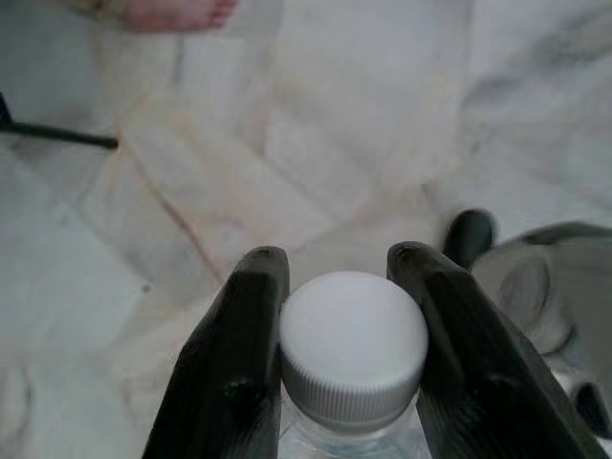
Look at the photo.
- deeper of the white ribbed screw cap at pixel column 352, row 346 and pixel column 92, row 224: pixel column 92, row 224
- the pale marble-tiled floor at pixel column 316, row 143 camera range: 68.3 centimetres
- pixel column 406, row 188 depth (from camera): 65.3 centimetres
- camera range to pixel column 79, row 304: 81.1 centimetres
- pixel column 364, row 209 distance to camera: 66.6 centimetres
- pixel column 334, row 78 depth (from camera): 68.5 centimetres
